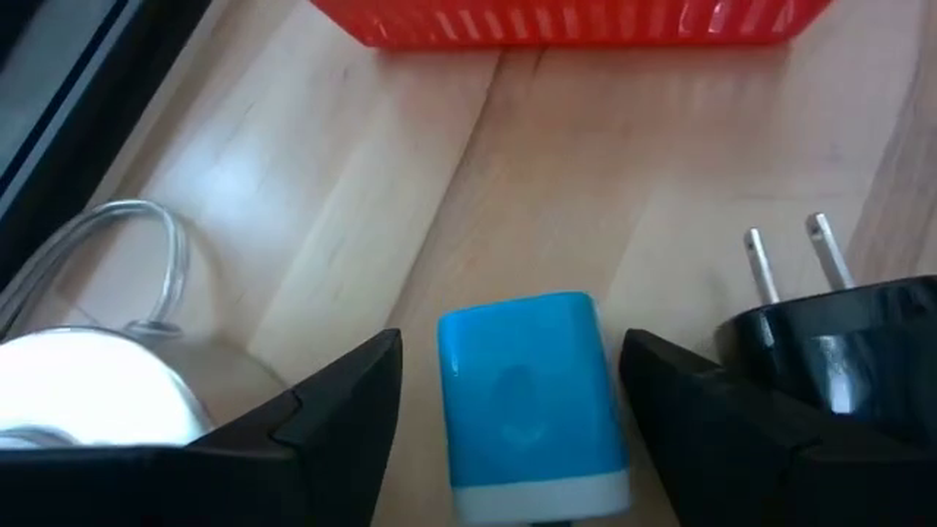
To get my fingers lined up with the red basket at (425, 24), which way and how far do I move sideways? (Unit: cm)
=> Left 2.4 cm.
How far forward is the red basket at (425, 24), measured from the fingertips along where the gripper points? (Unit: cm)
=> 5.3 cm.
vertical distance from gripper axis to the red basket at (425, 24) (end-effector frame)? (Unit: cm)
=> Up 7.5 cm.
